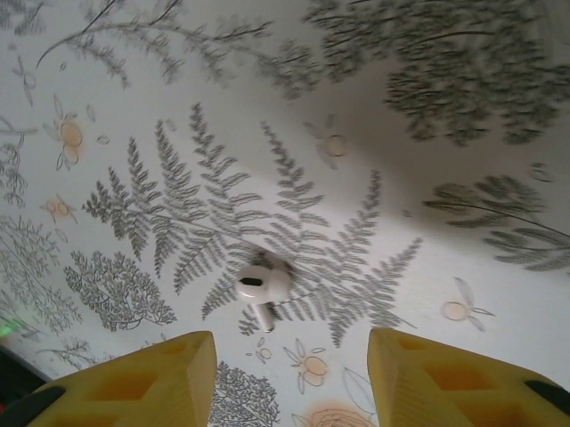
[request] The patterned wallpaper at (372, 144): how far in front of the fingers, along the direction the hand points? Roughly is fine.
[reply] 44 millimetres
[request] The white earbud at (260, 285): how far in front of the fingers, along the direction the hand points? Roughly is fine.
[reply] 43 millimetres
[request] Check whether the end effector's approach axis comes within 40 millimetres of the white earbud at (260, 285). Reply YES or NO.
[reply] YES
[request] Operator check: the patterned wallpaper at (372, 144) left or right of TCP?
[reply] right
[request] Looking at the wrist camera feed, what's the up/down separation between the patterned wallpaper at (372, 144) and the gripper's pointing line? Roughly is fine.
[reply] 44 millimetres up
